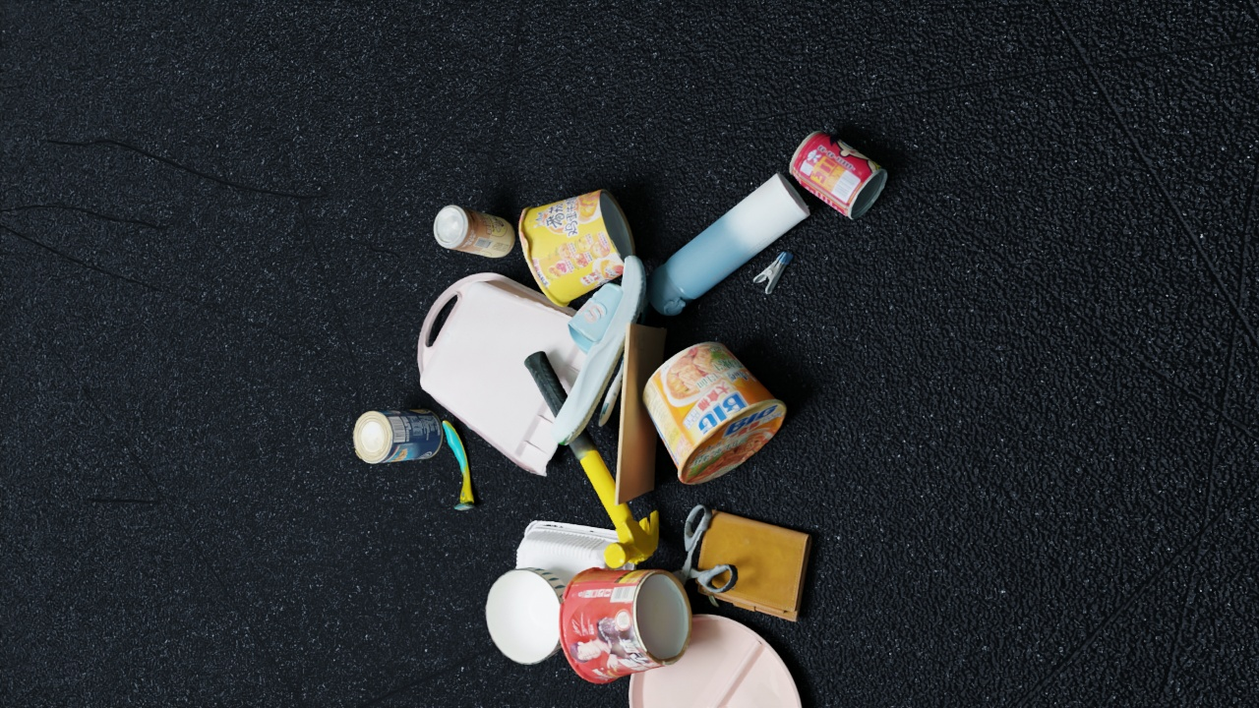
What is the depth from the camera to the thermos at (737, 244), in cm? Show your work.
Opposite edges: (650, 301), (796, 191)
Actual size parallel to the image plane ~ 22.4 cm
Size in the image = sqrt((796 - 650)**2 + (301 - 191)**2) = 183 px
Focal length ~ 900 px
Depth = focal length * actual size / size in the image = 900 * 22.4 / 183 = 110.2 cm
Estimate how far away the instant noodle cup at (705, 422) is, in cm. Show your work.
Opposite edges: (680, 481), (782, 402)
Actual size parallel to the image plane ~ 15.3 cm
Size in the image = sqrt((782 - 680)**2 + (481 - 402)**2) = 129 px
Depth = focal length * actual size / size in the image = 900 * 15.3 / 129 = 106.7 cm
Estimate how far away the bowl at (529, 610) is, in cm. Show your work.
Opposite edges: (525, 568), (525, 664)
Actual size parallel to the image plane ~ 12.2 cm
Size in the image = 664 - 568 = 96 px
Depth = focal length * actual size / size in the image = 900 * 12.2 / 96 = 114.4 cm
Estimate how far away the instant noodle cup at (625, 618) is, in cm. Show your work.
Opposite edges: (559, 625), (691, 625)
Actual size parallel to the image plane ~ 15.7 cm
Size in the image = 691 - 559 = 132 px
Depth = focal length * actual size / size in the image = 900 * 15.7 / 132 = 107.0 cm
